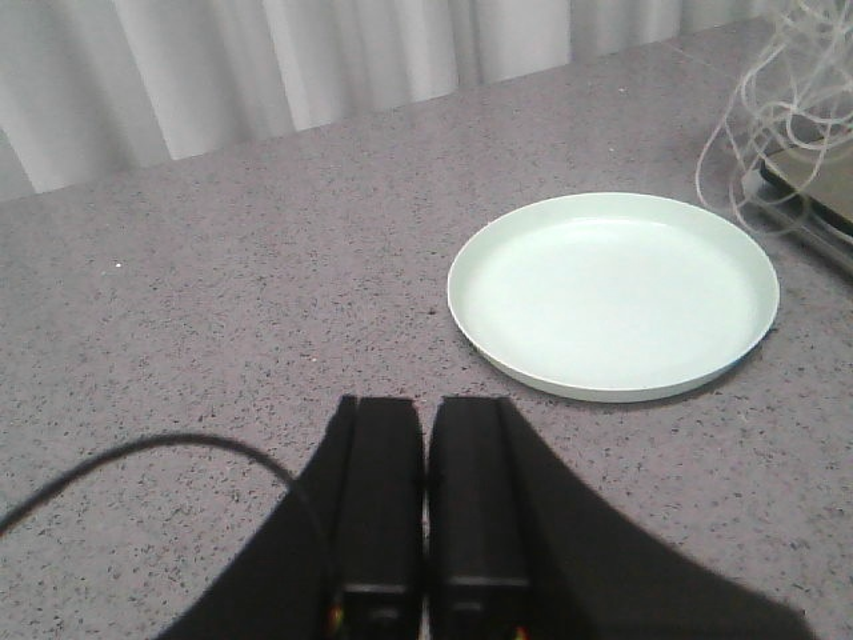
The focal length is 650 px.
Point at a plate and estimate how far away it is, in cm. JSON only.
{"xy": [615, 292], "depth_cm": 40.3}
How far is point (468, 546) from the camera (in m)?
0.081
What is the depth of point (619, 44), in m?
0.743
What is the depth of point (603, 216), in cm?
46.1
